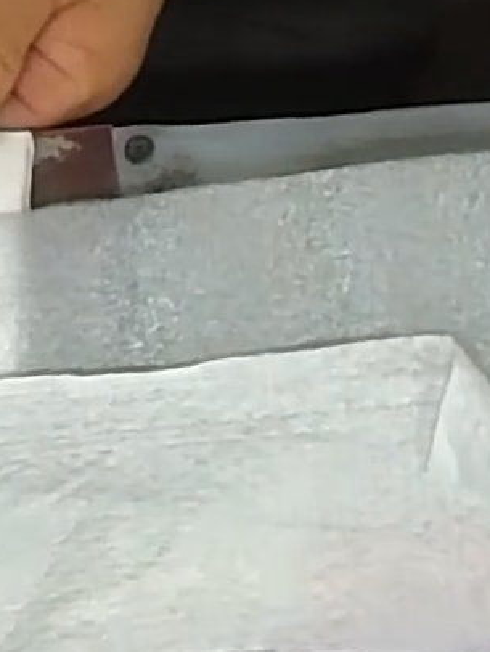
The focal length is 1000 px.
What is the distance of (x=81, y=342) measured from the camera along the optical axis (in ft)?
0.750

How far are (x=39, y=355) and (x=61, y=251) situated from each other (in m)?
0.024

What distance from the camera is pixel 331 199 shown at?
0.214 metres

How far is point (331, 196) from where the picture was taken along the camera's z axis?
0.214 meters

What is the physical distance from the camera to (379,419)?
220 millimetres

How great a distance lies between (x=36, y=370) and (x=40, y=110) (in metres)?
0.065

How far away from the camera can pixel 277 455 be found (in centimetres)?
22.2

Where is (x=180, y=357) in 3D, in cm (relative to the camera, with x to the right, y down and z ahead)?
(-1.4, 0.7, 22.4)

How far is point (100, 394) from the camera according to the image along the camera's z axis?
22.8 centimetres

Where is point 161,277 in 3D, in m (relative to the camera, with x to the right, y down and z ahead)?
(-0.018, -0.011, 0.222)

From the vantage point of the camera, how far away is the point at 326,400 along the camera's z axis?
220 mm

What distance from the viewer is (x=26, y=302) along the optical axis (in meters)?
0.231

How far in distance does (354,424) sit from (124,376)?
0.172ft

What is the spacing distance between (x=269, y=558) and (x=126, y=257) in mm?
74

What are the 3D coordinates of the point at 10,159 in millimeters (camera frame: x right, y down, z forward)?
(-56, -40, 240)

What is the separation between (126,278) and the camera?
0.736 feet

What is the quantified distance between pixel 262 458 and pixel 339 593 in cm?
3.5

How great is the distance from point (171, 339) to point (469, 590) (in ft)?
0.286
